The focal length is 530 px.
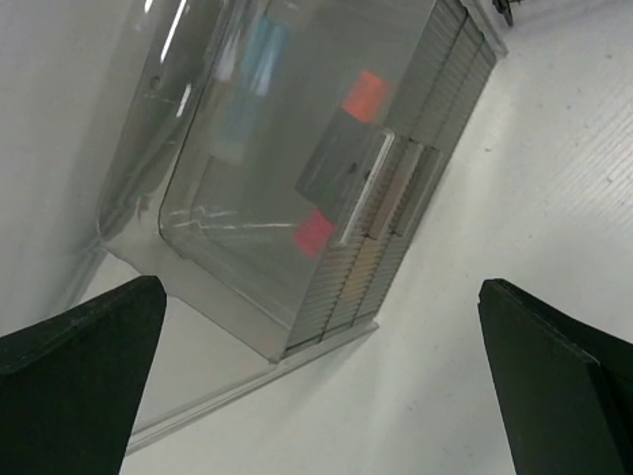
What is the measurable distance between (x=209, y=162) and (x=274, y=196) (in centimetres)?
6.8

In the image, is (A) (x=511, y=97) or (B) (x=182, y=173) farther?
(B) (x=182, y=173)

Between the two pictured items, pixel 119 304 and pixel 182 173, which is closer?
pixel 119 304

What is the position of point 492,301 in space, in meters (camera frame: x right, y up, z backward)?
(0.047, -0.017, -0.138)

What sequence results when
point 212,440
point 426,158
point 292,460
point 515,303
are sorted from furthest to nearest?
point 212,440, point 292,460, point 426,158, point 515,303

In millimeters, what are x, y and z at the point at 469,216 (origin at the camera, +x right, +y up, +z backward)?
(123, 17, -418)

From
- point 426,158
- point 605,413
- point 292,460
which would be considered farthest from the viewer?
point 292,460

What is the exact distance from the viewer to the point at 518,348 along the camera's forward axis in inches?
4.62

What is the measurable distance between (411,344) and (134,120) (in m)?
0.278

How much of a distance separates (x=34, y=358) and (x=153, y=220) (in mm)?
350

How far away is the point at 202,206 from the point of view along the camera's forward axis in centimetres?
46.1

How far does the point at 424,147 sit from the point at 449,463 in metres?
0.261

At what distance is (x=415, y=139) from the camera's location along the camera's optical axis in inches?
13.21

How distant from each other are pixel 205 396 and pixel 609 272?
0.954 ft

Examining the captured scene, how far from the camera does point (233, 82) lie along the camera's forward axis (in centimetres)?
43.2

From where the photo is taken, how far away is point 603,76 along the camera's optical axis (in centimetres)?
36.8

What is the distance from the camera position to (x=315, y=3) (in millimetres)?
401

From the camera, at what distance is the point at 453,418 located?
1.409ft

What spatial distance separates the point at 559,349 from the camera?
0.095 meters

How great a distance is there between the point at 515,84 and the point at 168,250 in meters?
0.297

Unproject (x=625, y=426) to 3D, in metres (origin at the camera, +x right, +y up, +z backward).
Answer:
(0.044, -0.027, -0.073)

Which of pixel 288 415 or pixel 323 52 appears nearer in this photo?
pixel 323 52

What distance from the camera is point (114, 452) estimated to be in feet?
0.402
